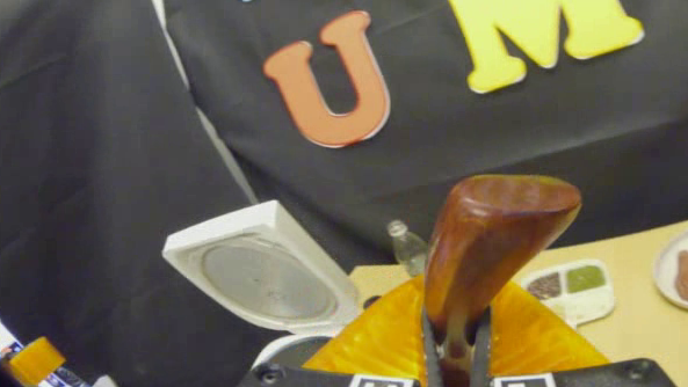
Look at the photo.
Point <408, 367> and point <252, 280>: which is further from the camera?
Point <252, 280>.
Of point <411, 182> and point <479, 130>, which sits deeper in the scene?
Point <411, 182>.
How much is the distance from point <252, 280> to point <614, 21>? Round it.
Roughly 78 centimeters.
Distance of point <432, 147> from the lens? Round it.
Roughly 78 centimeters.
Now find how far point <589, 159> is from point <408, 367>. Round it.
Roughly 69 centimeters.
Ranking point <614, 21> and point <589, 159> by distance from the camera, which comes out farther?
Point <589, 159>.
What's the spatial distance between point <411, 182> and point <479, 130>? Round it.
Roughly 21 centimeters.
